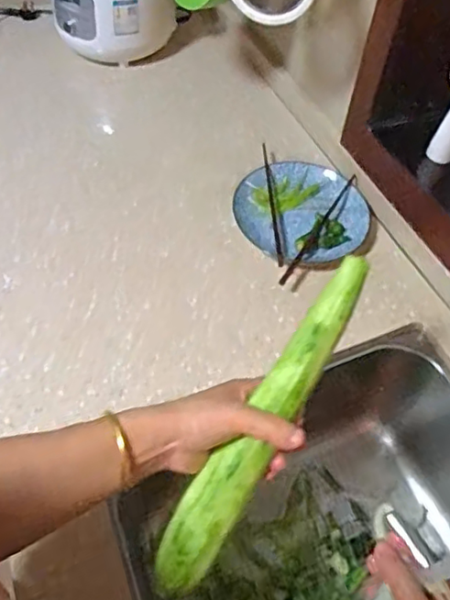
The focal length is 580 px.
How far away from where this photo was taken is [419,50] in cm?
72.7

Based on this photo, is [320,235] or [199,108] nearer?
[320,235]

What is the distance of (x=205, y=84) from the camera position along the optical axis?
100.8 cm

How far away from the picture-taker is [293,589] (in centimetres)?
77.9

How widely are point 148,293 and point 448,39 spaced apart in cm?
51.4

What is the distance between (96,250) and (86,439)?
1.187 feet

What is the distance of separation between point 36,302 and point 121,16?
522mm

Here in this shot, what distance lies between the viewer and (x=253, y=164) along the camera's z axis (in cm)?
88.3

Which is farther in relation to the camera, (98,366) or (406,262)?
(406,262)

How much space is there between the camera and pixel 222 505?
20.10 inches

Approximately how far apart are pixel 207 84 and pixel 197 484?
2.415ft

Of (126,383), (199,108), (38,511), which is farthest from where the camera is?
(199,108)

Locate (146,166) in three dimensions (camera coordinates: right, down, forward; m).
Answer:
(-0.124, -0.212, 0.882)

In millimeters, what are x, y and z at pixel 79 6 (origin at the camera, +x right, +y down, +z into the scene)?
(-253, -505, 916)

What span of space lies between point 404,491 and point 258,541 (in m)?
0.23

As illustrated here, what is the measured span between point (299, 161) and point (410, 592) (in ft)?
1.96

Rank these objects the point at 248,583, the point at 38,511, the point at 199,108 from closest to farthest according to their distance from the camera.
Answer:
the point at 38,511
the point at 248,583
the point at 199,108

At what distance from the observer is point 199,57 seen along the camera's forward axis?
1.06 metres

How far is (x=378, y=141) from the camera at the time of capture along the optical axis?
32.69 inches

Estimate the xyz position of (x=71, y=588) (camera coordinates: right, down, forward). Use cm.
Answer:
(-13.9, 25.2, 57.6)

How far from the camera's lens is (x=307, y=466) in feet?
2.84

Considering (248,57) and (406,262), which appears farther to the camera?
(248,57)

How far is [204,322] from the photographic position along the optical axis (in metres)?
0.75
